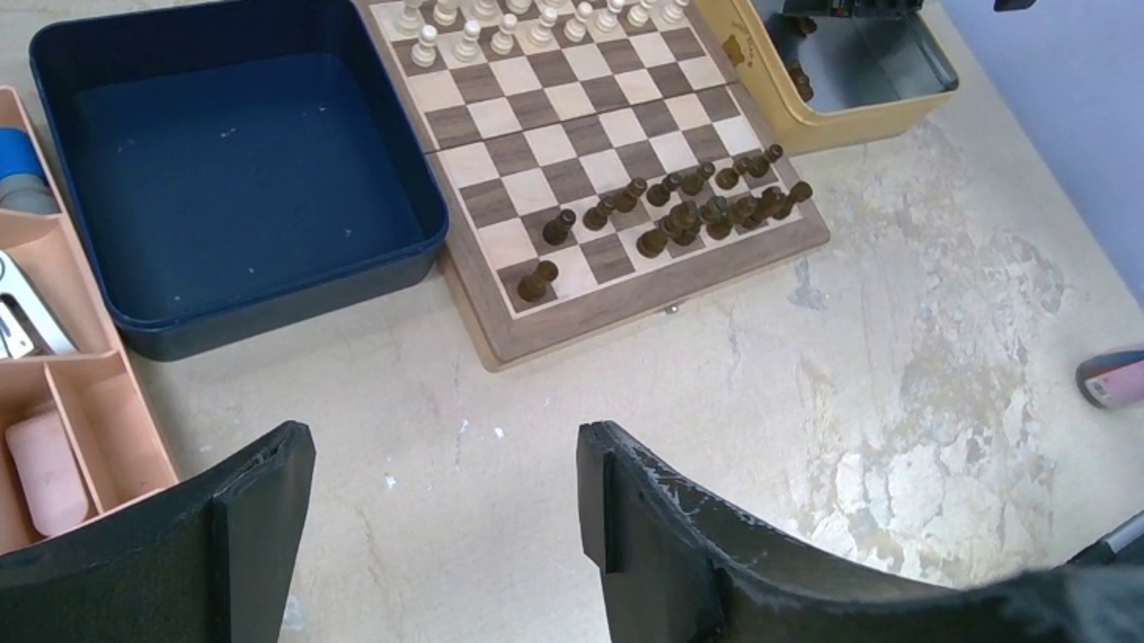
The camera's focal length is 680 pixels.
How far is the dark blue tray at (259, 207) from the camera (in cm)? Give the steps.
True span ≈ 19.5 cm
Opposite edges: (195, 6), (294, 320)
Span in pixels = √((294 − 195)² + (320 − 6)²) = 329 px
Distance from the camera = focal length × true span / span in pixels = 680 × 19.5 / 329 = 40.3 cm
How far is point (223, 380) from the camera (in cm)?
37.5
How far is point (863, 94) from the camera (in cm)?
60.0
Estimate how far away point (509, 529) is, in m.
0.390
